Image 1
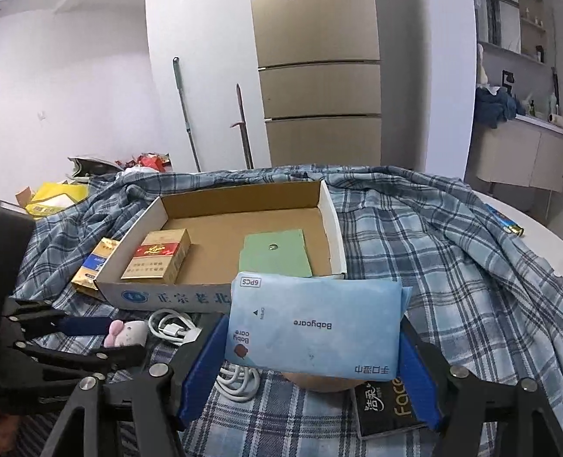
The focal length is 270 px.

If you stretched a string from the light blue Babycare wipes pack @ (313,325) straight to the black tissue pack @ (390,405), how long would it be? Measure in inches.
3.2 inches.
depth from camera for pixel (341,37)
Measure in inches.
35.2 inches.
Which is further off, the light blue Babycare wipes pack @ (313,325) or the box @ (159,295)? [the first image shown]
The box.
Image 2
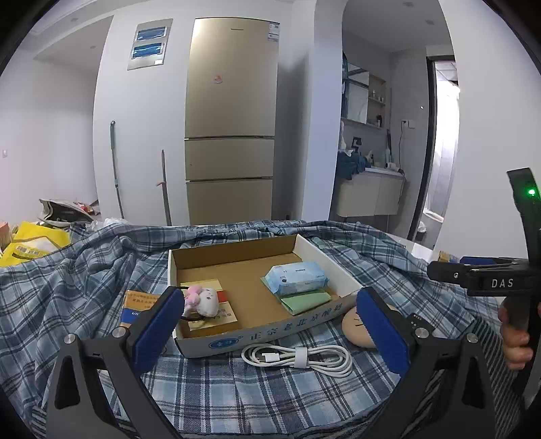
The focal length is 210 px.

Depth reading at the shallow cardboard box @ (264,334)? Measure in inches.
8.1 inches.
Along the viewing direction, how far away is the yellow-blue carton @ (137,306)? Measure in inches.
8.3 inches.
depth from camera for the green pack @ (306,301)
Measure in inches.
10.8 inches.
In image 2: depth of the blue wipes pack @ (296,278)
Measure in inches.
11.1 inches.
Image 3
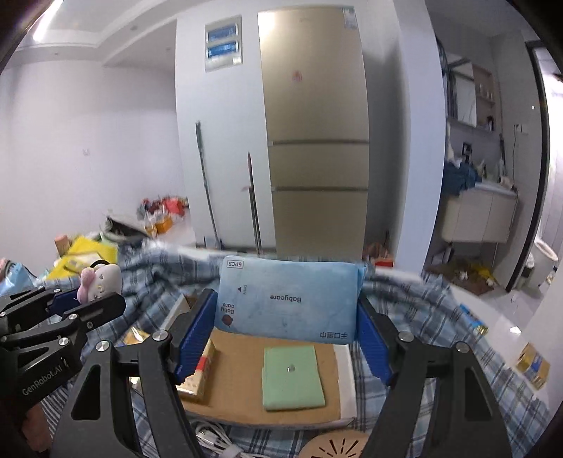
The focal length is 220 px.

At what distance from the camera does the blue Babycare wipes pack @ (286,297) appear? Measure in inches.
4.1 inches.
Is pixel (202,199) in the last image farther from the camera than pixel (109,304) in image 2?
Yes.
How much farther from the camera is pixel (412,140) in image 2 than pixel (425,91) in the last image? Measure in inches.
32.1 inches.
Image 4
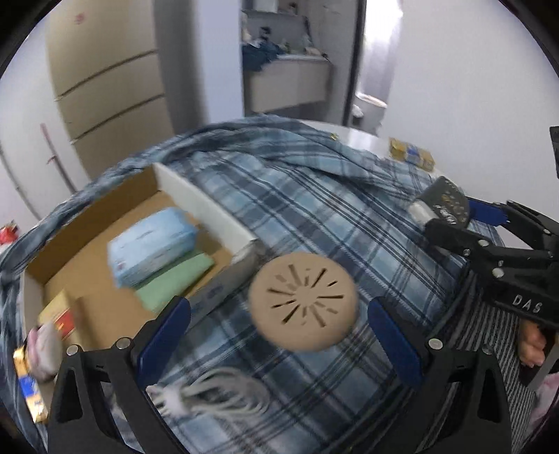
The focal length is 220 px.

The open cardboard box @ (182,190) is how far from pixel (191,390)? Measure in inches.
7.3 inches.
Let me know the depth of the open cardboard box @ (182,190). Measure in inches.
8.1 inches.
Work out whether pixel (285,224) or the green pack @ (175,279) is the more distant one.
Pixel (285,224).
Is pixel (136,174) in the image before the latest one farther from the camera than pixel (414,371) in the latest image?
Yes.
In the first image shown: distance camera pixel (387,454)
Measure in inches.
4.3 inches.
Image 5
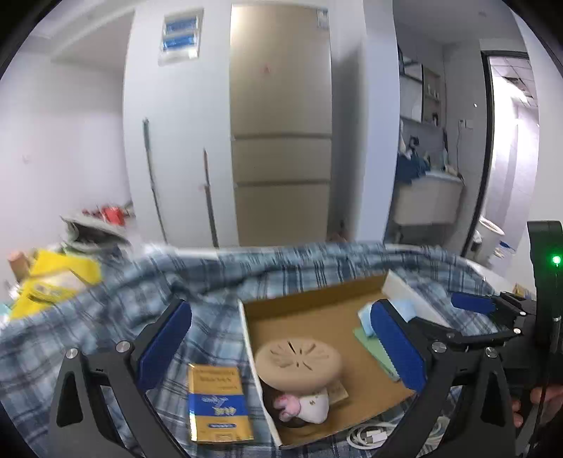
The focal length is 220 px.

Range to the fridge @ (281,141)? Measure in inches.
40.3 inches.
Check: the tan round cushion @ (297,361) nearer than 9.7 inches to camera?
Yes.
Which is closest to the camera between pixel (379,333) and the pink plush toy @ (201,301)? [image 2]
Pixel (379,333).
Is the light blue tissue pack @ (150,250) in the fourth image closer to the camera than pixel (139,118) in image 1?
Yes.
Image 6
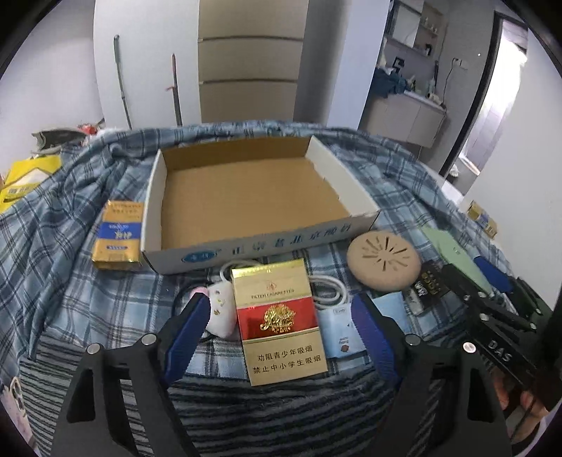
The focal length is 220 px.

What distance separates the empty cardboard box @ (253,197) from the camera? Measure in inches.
10.7 inches.
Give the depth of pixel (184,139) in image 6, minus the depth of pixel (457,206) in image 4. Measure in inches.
9.0 inches.
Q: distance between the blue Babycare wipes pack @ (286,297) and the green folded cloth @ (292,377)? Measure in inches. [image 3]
7.4 inches.
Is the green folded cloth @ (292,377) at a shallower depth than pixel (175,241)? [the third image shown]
Yes.
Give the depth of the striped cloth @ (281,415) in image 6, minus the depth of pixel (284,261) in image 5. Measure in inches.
-12.0 inches.
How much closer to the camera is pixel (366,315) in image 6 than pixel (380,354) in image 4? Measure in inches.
1.7 inches.
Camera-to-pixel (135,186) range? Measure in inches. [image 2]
57.5 inches.
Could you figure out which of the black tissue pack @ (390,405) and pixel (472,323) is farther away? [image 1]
Pixel (472,323).
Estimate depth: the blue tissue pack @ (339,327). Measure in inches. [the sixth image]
5.9 inches.
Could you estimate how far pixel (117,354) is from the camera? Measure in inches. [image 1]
6.0 inches.
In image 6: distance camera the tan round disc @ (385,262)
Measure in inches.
7.8 inches.
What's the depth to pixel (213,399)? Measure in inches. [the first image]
6.3 inches.
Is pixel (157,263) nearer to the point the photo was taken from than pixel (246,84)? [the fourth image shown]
Yes.
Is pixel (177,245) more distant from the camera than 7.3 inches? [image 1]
Yes.
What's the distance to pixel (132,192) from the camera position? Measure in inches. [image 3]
97.4 inches.
